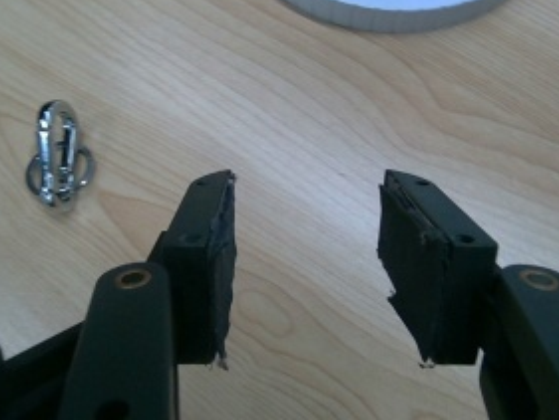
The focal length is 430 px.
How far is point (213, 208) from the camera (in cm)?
8.6
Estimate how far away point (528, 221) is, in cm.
17.9
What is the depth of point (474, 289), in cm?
7.2
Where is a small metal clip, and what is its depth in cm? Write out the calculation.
Location: (50, 166)
Edges: (52, 208), (73, 110)
Size in the image = √((73 - 52)² + (208 - 110)²) = 100 px
True size ≈ 4.5 cm
Distance from the camera = focal length · true size / size in the image = 430 · 4.5 / 100 = 19.4 cm
